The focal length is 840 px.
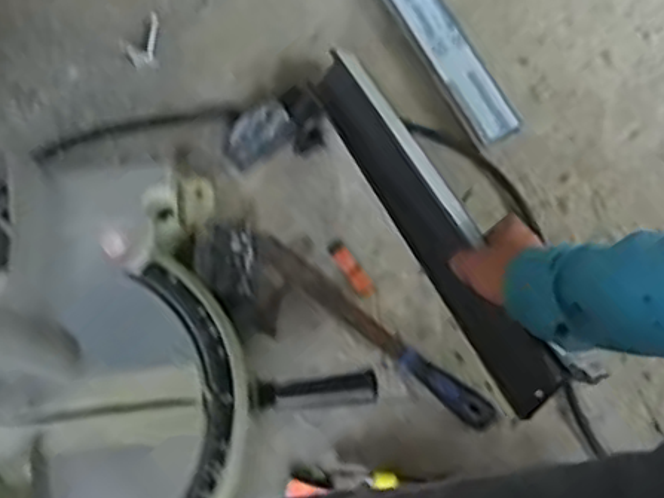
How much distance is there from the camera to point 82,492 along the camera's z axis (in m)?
0.747

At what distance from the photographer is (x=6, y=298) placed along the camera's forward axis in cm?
75.4

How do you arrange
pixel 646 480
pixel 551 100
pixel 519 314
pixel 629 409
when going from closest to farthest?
pixel 646 480 < pixel 519 314 < pixel 629 409 < pixel 551 100

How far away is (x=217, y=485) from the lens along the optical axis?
73.2cm

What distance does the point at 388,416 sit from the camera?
811 millimetres

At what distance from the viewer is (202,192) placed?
34.64 inches

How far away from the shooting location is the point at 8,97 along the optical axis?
0.941 metres

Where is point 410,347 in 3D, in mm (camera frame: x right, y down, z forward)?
(78, 96, 820)

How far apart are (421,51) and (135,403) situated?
0.462m

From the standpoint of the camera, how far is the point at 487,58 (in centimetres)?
92.3

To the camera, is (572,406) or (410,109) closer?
(572,406)

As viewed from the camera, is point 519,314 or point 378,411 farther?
point 378,411

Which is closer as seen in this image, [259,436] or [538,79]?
[259,436]

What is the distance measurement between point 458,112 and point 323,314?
0.258 meters

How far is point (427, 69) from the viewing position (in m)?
0.907

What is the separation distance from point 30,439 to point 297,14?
50.8cm

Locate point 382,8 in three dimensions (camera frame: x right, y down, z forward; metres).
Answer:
(0.057, -0.267, 0.930)

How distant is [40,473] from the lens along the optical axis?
0.737m

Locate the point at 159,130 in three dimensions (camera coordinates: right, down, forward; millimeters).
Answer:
(-181, -127, 929)

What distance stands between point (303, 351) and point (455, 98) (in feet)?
1.007

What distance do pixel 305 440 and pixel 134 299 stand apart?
0.207 meters

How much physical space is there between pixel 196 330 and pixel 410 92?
34.9 centimetres

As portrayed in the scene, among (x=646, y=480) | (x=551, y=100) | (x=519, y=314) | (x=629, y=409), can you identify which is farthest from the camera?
(x=551, y=100)
